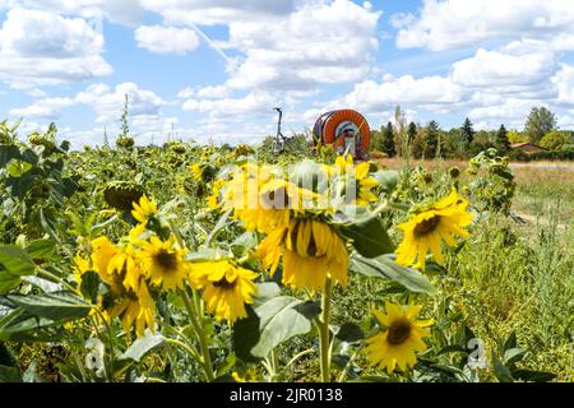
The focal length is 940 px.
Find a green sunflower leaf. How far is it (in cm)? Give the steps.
Pixel: (392, 272)
Opposite edges: (351, 258), (435, 288)
Size in pixels = √((435 − 351)² + (288 − 258)²) = 89 px
True size ≈ 18.6 cm
Distance from the camera = focal length × true size ÷ size in pixels = 940 × 18.6 ÷ 89 = 196.4 cm
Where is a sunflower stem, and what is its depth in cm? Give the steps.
Pixel: (325, 333)
Opposite edges: (324, 381), (327, 278)
Size in pixels = √((327 − 324)² + (381 − 278)²) = 103 px
True size ≈ 21.9 cm
Distance from the camera = focal length × true size ÷ size in pixels = 940 × 21.9 ÷ 103 = 199.9 cm
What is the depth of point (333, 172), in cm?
193.0
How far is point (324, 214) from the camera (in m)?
1.806
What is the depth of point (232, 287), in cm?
190.1
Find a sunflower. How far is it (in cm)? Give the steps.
Pixel: (306, 254)
Opposite edges: (260, 245), (347, 264)
Size in pixels = √((347 − 260)² + (264 − 245)²) = 89 px
True size ≈ 17.4 cm
Distance from the camera = focal length × true size ÷ size in pixels = 940 × 17.4 ÷ 89 = 183.8 cm
